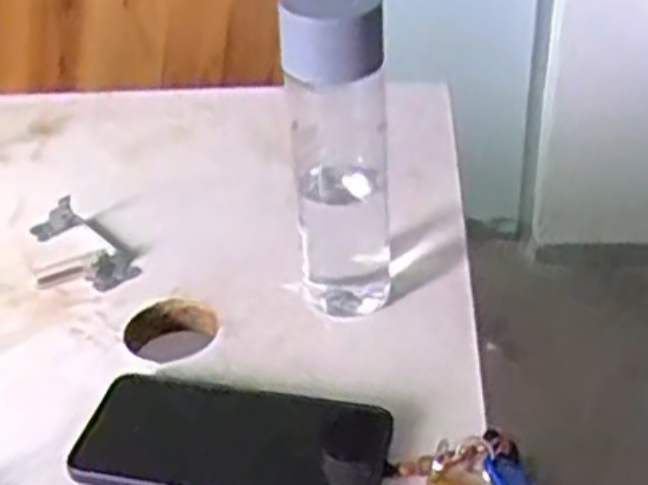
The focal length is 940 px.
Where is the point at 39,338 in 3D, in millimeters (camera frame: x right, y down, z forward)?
(-179, 60, 586)

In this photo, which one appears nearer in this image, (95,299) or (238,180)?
(95,299)

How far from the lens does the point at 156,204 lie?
26.99 inches

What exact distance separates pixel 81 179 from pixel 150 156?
0.183 ft

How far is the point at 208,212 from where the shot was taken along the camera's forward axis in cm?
68.9

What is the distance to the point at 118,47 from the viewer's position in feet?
5.09

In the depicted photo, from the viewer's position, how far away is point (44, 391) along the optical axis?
1.826 ft

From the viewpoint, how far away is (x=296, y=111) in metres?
0.54

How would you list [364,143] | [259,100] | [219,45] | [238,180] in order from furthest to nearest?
[219,45] > [259,100] > [238,180] > [364,143]

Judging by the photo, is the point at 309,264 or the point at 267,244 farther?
the point at 267,244

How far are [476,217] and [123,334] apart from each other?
1.23 meters

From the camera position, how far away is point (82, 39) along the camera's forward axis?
153.5cm

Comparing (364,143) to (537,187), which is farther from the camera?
(537,187)

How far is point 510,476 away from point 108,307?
0.29 m

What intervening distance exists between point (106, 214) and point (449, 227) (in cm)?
24.8

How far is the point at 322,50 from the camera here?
1.632 feet

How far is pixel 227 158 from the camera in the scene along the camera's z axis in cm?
74.1

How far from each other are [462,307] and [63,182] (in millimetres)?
331

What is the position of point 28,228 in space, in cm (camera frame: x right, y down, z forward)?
(-21.7, -1.0, 69.0)

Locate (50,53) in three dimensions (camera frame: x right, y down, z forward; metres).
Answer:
(-0.439, -0.303, 1.527)

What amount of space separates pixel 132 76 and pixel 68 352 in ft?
3.49

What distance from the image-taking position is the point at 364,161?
570 mm

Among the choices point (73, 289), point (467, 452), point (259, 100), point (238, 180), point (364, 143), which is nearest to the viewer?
point (467, 452)
